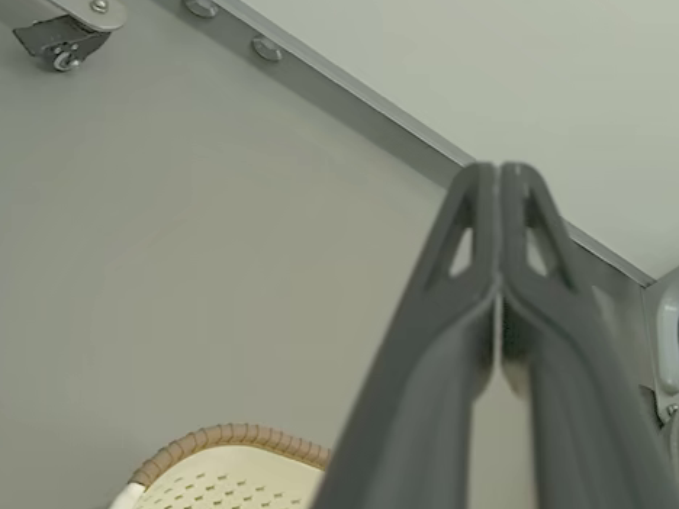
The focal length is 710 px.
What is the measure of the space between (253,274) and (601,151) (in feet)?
1.29

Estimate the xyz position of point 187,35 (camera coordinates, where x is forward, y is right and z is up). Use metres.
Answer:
(0.763, -0.158, 0.230)

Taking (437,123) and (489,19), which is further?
(437,123)

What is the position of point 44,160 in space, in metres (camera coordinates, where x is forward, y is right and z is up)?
(0.617, -0.234, 0.078)

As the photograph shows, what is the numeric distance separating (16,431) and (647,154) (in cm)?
62.6

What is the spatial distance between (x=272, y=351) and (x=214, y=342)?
50 millimetres

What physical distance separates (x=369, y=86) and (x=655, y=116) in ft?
1.01

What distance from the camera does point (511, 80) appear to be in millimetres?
710

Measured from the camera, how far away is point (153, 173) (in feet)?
2.17

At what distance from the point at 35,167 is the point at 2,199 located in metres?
0.04

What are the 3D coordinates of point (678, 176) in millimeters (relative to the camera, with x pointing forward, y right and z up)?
(753, 381, 84)

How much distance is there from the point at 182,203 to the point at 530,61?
36.0 centimetres

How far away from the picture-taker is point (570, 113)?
72.3 cm

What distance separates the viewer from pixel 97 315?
58.0cm

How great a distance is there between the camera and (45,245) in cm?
58.6

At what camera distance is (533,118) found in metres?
0.74

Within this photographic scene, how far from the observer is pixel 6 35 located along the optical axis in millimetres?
650

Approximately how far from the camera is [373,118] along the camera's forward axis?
2.726ft

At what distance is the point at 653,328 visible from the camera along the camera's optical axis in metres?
0.85
